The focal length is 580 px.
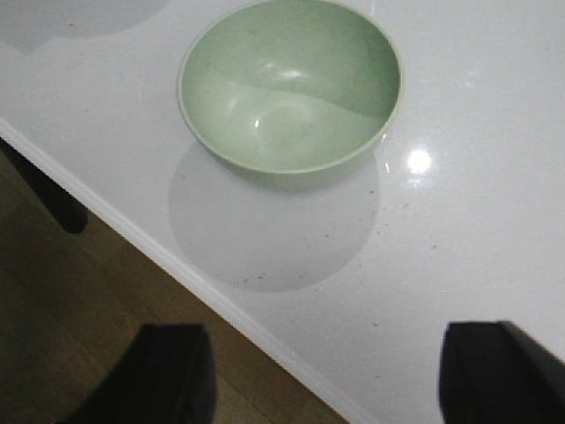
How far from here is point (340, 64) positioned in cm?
38.8

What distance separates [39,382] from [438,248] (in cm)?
102.9

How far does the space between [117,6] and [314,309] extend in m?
0.287

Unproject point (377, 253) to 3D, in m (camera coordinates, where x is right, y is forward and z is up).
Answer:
(0.058, 0.353, -0.025)

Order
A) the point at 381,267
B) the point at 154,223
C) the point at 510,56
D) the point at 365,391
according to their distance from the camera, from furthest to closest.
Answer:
the point at 510,56
the point at 154,223
the point at 381,267
the point at 365,391

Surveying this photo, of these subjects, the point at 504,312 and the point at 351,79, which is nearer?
the point at 504,312

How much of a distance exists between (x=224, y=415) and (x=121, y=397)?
41.78 inches

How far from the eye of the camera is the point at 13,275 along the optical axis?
1.266 meters

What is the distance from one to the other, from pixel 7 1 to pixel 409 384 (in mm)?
412

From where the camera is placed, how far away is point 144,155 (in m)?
0.397

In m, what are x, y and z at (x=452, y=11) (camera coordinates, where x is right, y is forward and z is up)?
(0.129, 0.441, 0.153)

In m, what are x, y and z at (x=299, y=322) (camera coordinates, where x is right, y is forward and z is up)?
(0.010, 0.336, -0.063)

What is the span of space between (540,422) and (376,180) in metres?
0.299

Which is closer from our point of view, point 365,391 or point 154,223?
point 365,391

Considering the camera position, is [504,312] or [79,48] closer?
[504,312]

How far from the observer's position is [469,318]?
0.331 m

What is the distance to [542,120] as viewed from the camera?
0.390 metres

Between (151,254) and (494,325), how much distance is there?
28.6 cm

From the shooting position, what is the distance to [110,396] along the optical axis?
0.295ft

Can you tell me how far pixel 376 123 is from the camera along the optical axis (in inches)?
14.35

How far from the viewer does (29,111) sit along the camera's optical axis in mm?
420

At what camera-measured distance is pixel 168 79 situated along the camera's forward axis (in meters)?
0.426

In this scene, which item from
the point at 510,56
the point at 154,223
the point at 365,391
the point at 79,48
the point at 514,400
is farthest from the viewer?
the point at 79,48
